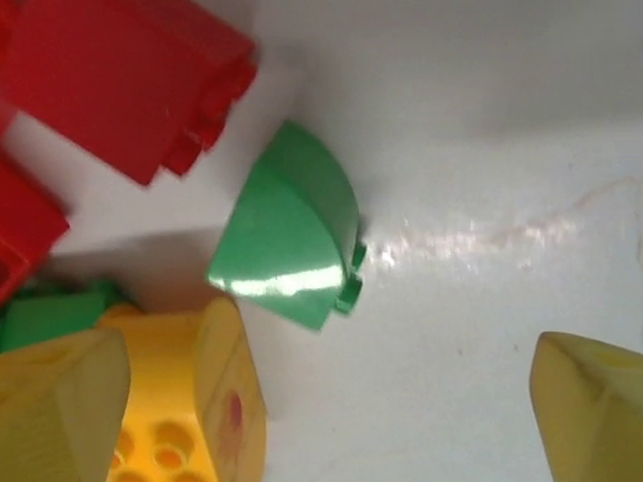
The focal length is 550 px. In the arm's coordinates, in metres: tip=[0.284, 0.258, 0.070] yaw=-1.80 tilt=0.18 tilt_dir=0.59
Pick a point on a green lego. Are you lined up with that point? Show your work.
Green lego: pixel (290, 254)
Where the gripper would land: (345, 283)
Error right in the image ~ -0.012 m
Error up in the image ~ 0.006 m
Image right, in the arm's axes = (cos(yaw), sin(yaw)) = (cos(-1.80), sin(-1.80)) = (-0.227, -0.974)
Image up, in the arm's axes = (-sin(yaw), cos(yaw)) = (0.974, -0.227)
Move = error right * image right + error up * image up = -0.012 * (-0.227, -0.974) + 0.006 * (0.974, -0.227) = (0.009, 0.010) m
Target = tip + move = (0.284, 0.258) + (0.009, 0.010) = (0.293, 0.268) m
Length of the move = sqrt(0.009**2 + 0.010**2) = 0.013 m
Lined up (within 0.02 m)? 0.013 < 0.02, so yes
